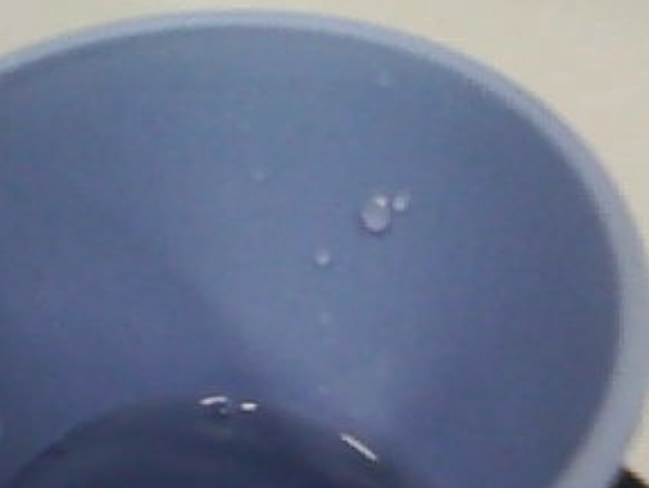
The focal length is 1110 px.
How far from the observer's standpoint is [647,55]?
39.9 centimetres

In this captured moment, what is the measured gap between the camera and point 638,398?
114 millimetres

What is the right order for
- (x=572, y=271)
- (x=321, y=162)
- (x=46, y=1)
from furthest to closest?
(x=46, y=1) → (x=321, y=162) → (x=572, y=271)

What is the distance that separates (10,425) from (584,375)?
0.235 feet

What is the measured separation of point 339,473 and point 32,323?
0.049 metres

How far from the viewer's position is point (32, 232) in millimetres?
140

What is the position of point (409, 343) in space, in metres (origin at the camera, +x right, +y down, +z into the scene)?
(0.011, 0.013, 0.148)

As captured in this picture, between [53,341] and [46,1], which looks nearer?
[53,341]

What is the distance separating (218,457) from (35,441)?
0.091ft

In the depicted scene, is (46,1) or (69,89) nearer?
(69,89)

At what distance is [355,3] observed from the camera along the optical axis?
0.413m

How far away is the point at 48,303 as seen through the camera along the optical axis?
0.145m

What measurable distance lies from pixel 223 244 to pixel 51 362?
0.095 ft

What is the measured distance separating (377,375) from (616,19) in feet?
0.906

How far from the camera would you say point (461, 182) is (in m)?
0.136

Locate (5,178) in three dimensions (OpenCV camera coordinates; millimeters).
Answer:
(-39, -8, 133)

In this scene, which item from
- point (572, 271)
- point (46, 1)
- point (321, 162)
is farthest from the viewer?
point (46, 1)

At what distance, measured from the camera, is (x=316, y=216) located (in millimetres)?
151

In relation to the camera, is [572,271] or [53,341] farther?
[53,341]

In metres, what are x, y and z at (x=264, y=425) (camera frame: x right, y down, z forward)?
(-0.009, 0.027, 0.163)

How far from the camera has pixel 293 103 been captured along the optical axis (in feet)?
0.466

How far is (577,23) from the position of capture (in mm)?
399

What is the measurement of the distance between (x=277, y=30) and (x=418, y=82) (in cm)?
1.9
